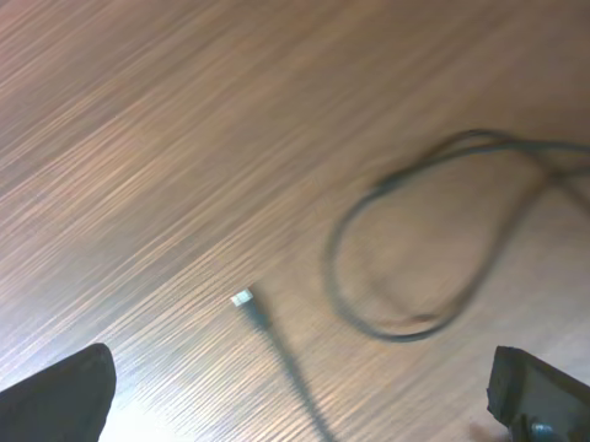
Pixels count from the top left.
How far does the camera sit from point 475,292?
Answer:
Maybe 0.241 meters.
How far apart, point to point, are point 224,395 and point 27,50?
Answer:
About 0.286 meters.
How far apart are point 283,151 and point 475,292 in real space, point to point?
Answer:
approx 0.151 meters
